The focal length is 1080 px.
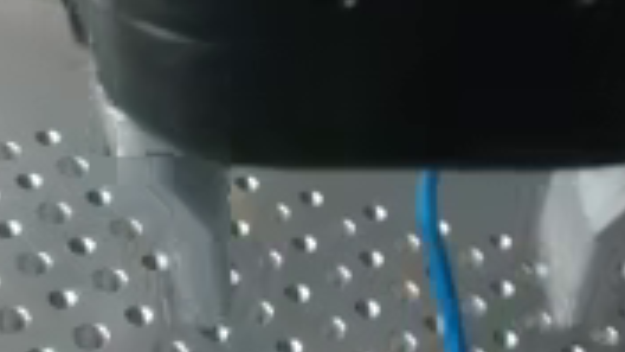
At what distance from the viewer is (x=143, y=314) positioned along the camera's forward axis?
28.0 cm

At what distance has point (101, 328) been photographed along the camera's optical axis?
27.2cm

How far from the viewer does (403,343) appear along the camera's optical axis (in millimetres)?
292

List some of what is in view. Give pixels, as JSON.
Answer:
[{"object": "thin blue cable", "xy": [445, 304]}]

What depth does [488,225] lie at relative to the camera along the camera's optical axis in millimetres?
333

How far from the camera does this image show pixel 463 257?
0.32 m

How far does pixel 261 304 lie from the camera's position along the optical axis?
29.0cm

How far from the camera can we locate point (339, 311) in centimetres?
29.3

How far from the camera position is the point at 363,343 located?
0.939ft

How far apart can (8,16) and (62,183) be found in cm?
8.0

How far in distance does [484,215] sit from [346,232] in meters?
0.05

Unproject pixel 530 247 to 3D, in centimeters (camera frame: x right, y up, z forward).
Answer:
(6.7, -2.2, 33.1)

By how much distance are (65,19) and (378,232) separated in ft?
0.43

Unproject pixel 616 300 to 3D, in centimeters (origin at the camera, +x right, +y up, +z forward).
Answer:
(9.1, -3.7, 32.0)
